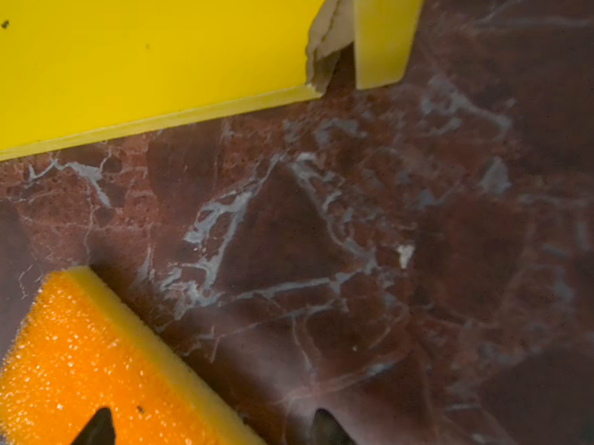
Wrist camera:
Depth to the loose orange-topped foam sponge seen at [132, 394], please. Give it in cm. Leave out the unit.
11

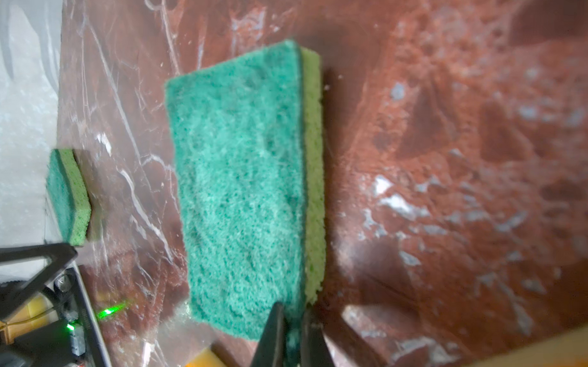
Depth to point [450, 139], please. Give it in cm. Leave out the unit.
7

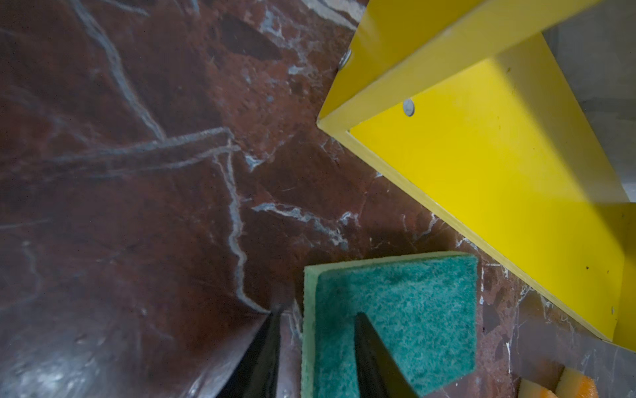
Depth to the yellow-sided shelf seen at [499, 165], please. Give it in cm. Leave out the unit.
17

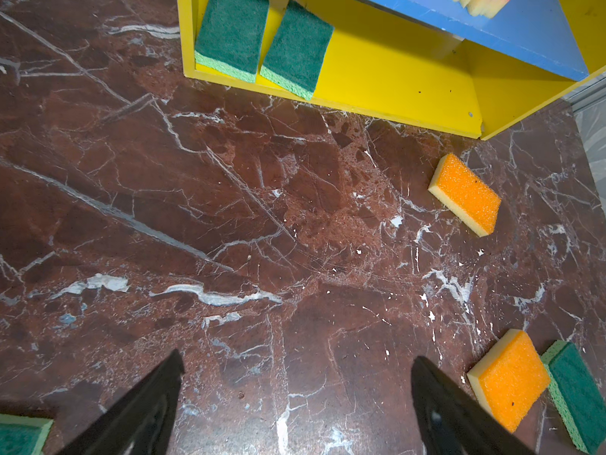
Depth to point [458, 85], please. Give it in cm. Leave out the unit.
47

